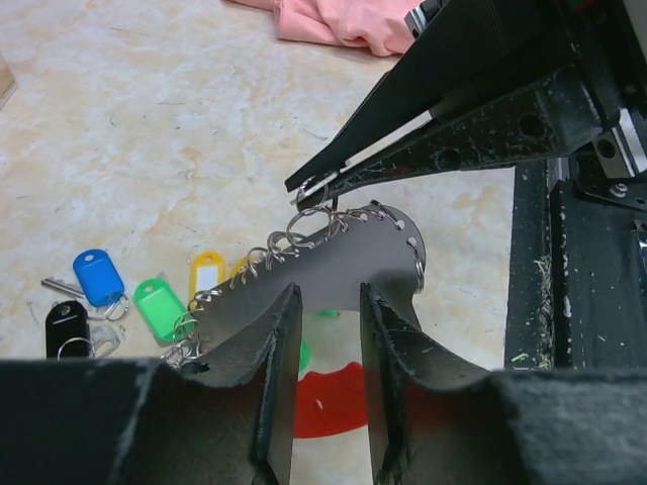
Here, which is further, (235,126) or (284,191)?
(235,126)

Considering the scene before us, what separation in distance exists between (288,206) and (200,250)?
76 mm

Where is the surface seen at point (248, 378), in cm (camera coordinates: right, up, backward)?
(-1.3, -2.2, -6.4)

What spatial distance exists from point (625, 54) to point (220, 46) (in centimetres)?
44.2

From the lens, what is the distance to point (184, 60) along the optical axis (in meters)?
0.427

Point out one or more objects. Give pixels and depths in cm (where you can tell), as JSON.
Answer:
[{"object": "keyring", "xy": [307, 241]}, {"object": "black base rail", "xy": [596, 293], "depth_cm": 29.2}]

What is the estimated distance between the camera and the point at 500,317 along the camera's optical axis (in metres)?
0.273

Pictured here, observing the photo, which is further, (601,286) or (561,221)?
(561,221)

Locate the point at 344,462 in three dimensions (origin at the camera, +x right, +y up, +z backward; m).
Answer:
(0.008, -0.116, -0.208)

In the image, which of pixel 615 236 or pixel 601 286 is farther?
pixel 615 236

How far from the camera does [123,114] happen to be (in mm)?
360

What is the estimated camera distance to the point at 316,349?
24.4cm

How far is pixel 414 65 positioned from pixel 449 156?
3.2 centimetres

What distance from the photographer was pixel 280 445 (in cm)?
9.0

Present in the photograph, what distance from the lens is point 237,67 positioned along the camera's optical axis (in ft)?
1.410

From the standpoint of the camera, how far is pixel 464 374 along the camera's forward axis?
0.070m

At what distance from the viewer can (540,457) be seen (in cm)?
2.9

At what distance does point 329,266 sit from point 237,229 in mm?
142
